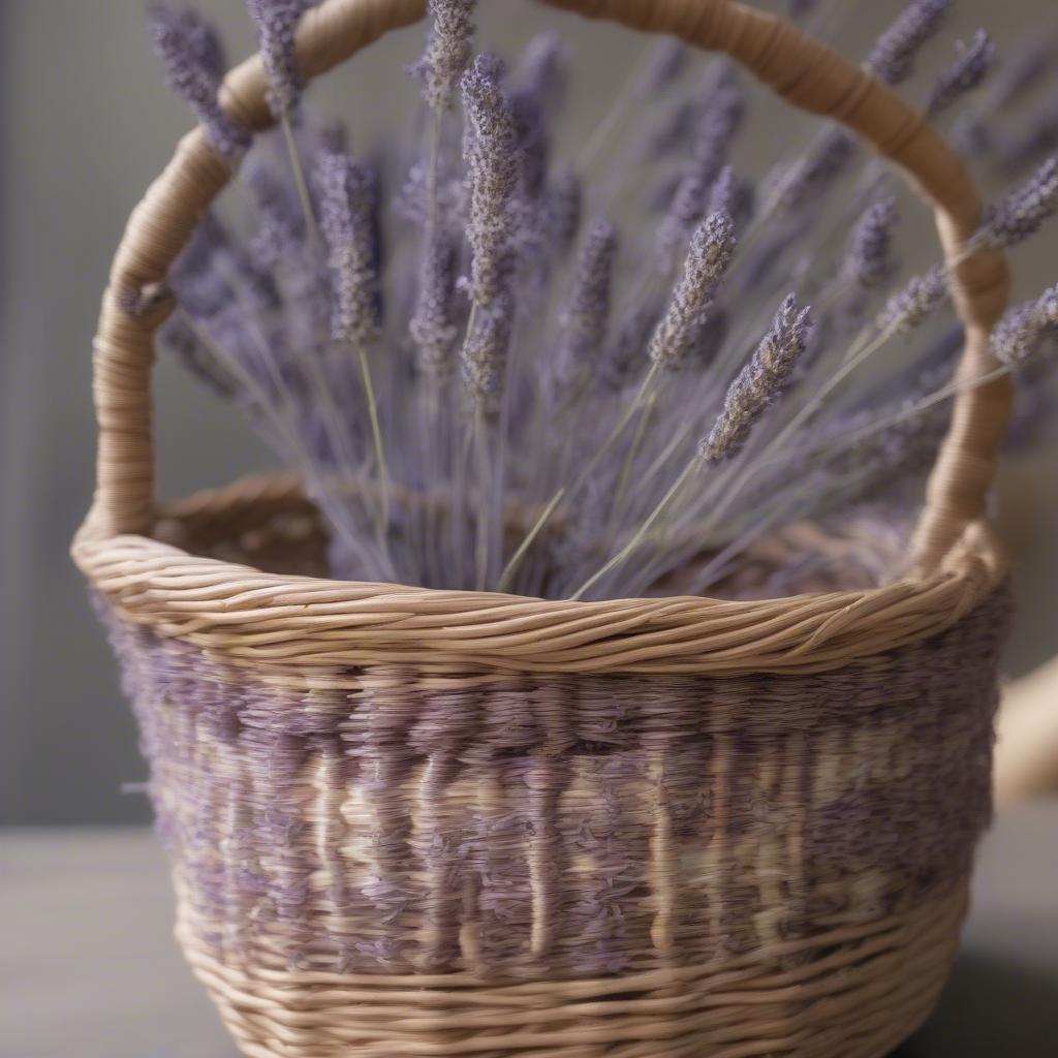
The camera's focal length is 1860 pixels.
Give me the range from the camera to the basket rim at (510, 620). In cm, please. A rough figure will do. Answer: about 39 centimetres
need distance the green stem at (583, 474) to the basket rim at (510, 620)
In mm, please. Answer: about 77 millimetres
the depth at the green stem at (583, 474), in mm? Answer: about 461 millimetres
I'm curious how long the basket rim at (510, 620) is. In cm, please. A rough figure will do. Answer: about 20 centimetres
